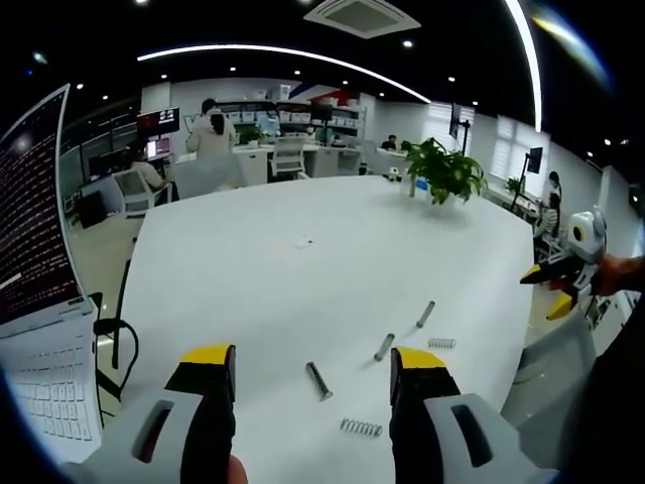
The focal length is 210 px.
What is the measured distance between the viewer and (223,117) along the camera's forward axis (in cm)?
180.7

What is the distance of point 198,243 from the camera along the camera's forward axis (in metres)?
0.53

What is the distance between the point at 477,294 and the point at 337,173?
10.627 ft

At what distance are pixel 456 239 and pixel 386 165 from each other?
1291 millimetres

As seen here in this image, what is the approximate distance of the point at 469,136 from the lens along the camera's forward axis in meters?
4.08

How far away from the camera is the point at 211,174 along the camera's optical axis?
1.06 m

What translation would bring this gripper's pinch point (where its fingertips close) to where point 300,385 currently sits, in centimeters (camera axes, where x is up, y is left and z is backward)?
(-12.2, 2.6, -13.2)

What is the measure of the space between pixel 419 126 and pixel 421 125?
82mm

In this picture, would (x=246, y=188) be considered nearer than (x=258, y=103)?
Yes

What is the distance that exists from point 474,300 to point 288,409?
0.45m

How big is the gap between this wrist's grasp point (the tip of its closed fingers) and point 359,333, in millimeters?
237

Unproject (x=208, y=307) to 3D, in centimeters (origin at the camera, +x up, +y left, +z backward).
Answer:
(-10.1, 20.2, -34.8)

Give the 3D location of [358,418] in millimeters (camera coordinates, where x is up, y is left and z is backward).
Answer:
(-212, -52, -207)

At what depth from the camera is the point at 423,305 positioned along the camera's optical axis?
1.273 feet

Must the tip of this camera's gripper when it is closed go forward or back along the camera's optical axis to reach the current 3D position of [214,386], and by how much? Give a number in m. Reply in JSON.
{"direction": "back", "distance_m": 0.050}

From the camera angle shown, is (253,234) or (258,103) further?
(258,103)

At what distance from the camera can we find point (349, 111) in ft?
18.34

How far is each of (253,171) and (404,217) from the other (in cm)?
246.5

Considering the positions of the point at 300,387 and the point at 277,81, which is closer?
the point at 300,387

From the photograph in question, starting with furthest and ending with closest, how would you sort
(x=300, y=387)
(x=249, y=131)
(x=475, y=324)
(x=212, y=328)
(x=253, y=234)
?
(x=249, y=131) → (x=253, y=234) → (x=475, y=324) → (x=212, y=328) → (x=300, y=387)

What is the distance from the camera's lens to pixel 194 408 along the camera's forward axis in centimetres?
4.7

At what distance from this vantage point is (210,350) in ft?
0.30

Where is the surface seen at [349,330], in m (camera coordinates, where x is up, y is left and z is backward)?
(-0.130, -0.053, -0.336)

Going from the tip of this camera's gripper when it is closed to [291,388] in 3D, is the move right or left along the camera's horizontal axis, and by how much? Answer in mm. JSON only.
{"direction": "left", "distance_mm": 38}

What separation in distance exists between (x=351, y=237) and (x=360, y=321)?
0.30 metres

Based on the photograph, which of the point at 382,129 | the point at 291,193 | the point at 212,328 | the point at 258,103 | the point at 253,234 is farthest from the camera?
the point at 382,129

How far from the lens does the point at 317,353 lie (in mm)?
295
